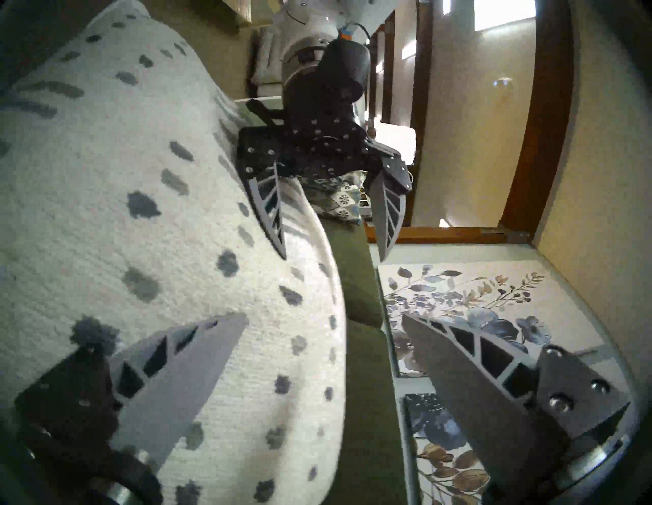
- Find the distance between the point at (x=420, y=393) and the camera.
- 0.97 meters
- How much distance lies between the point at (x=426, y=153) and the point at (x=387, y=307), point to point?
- 3.97 meters
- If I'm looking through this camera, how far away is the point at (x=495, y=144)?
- 2.35 meters
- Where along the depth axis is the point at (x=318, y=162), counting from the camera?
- 0.21 meters
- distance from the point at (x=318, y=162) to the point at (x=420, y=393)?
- 1.10 meters
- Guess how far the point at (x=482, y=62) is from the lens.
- 2.38 meters
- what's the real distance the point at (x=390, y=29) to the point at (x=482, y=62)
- 3.61 meters
